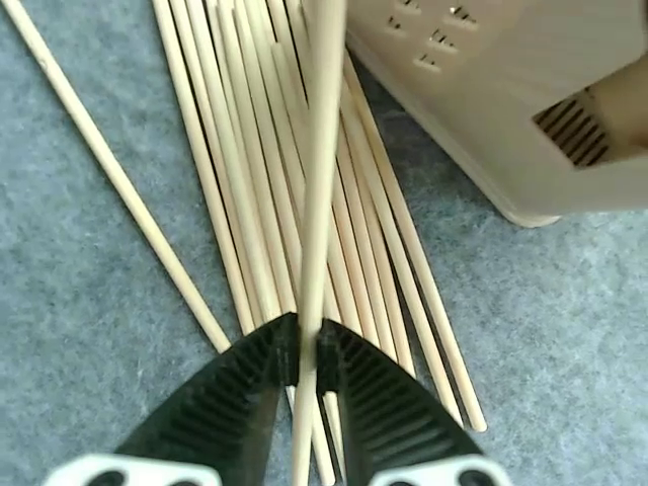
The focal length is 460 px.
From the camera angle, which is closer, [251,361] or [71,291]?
[251,361]

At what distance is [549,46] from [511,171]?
0.211 feet

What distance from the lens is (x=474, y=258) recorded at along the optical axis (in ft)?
0.640

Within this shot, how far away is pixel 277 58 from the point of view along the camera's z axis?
17.8 centimetres

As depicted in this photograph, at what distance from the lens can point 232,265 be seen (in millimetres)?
179

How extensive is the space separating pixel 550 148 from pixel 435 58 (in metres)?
0.047

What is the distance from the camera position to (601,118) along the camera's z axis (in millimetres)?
126

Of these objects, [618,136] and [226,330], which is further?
[226,330]

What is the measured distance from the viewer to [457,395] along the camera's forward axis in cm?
19.2

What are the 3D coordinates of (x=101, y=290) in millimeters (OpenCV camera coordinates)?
(-90, 18, 177)

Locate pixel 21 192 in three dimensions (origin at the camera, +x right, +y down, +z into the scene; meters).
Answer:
(-0.119, -0.019, 0.174)

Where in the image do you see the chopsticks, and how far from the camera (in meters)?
[244,203], 0.178 meters

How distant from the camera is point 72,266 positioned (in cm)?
17.6

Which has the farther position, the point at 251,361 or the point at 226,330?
the point at 226,330

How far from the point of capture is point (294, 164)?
178mm

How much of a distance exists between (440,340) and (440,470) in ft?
0.387

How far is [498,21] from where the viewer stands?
0.117 metres

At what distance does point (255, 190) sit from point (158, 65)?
63 millimetres
